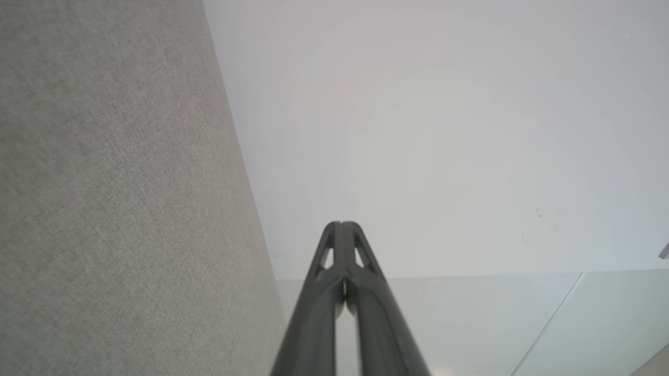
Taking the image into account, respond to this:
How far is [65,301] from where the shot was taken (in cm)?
14.8

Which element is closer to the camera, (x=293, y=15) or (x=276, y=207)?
(x=293, y=15)

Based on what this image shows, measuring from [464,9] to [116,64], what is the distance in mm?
464

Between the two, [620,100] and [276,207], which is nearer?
[620,100]

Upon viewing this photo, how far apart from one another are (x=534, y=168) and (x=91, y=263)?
71.0 cm

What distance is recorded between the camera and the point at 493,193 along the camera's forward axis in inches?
25.45

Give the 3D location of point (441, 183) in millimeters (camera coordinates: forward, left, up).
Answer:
(646, -240, 9)

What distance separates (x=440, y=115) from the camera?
549 millimetres

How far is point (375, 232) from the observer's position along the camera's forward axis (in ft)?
2.491

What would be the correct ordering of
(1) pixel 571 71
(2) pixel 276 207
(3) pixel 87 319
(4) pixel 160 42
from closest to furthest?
1. (3) pixel 87 319
2. (4) pixel 160 42
3. (1) pixel 571 71
4. (2) pixel 276 207

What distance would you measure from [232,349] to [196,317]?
103 millimetres

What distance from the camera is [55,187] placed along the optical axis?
144 mm

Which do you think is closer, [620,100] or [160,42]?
[160,42]

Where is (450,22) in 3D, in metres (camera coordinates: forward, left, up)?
(0.451, -0.185, 0.264)

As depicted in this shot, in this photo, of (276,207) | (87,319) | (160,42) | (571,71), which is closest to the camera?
(87,319)

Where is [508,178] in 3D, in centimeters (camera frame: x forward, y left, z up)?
(61.8, -37.8, 2.0)

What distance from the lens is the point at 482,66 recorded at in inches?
19.02

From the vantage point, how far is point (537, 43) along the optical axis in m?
0.445

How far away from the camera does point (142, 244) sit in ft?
0.661

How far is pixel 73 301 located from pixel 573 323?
1306 mm

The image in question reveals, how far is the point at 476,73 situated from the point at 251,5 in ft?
1.308

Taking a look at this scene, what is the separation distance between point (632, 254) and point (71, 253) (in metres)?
1.108

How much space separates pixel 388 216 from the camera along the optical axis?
723 mm
